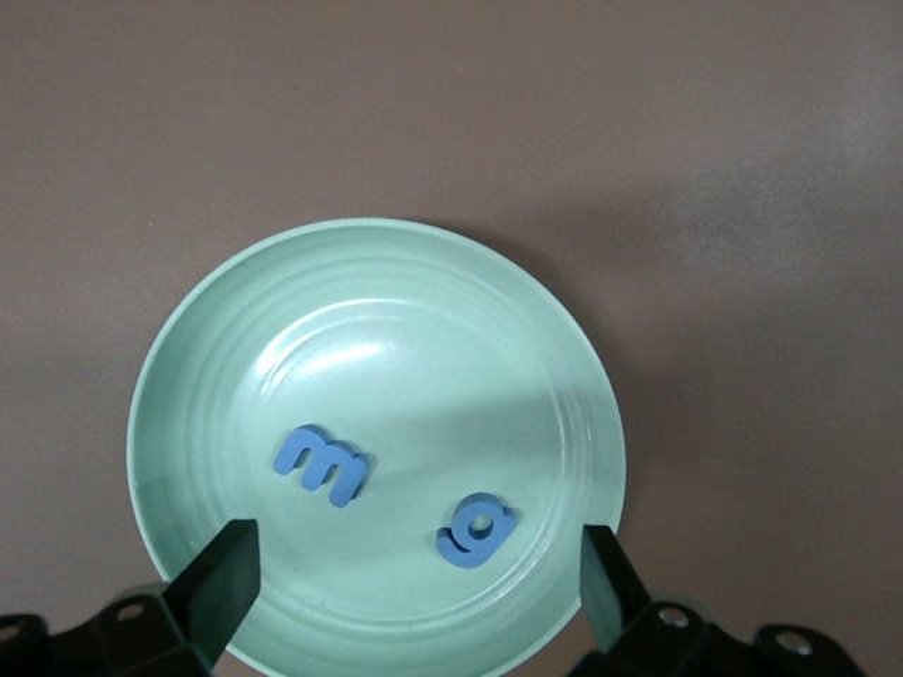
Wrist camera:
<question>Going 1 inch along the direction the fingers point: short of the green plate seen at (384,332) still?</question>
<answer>Yes</answer>
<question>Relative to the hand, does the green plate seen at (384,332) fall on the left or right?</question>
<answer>Left</answer>
